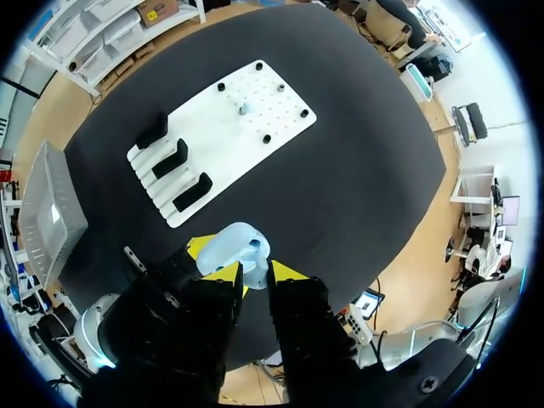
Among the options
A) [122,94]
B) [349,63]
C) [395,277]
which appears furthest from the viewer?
[395,277]

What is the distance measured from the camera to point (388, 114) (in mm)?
299

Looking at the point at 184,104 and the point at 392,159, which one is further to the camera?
the point at 392,159

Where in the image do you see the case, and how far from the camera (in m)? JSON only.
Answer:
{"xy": [228, 246], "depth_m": 0.111}

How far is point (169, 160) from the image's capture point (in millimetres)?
230

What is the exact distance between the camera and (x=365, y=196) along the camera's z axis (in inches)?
11.50

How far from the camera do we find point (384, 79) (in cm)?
30.1

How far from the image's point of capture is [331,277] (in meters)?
0.29

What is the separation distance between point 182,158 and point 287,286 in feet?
0.73

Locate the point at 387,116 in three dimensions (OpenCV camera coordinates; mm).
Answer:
(281, -182, 299)

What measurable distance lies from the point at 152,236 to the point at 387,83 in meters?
0.61

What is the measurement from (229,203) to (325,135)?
195 millimetres

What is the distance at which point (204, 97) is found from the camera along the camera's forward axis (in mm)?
251

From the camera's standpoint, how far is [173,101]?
0.828 feet

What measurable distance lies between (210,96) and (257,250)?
257mm

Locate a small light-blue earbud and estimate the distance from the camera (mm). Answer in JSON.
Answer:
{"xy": [255, 250], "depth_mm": 113}

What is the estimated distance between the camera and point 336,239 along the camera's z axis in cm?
28.7

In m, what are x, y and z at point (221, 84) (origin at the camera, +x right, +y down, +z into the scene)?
(-0.064, -0.183, 0.243)

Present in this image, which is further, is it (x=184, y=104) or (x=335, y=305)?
(x=335, y=305)
